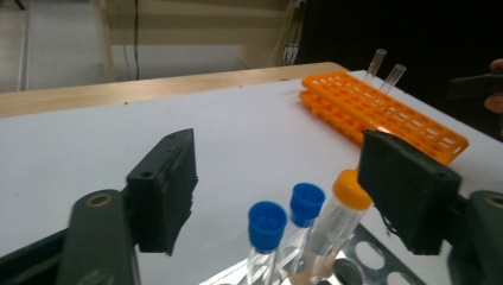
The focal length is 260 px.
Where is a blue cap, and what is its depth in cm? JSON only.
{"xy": [307, 196], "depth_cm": 12.7}
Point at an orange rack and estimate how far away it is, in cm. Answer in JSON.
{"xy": [351, 105], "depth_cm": 39.6}
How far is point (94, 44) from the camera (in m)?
2.149
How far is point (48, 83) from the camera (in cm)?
157.5
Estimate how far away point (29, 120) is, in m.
0.306
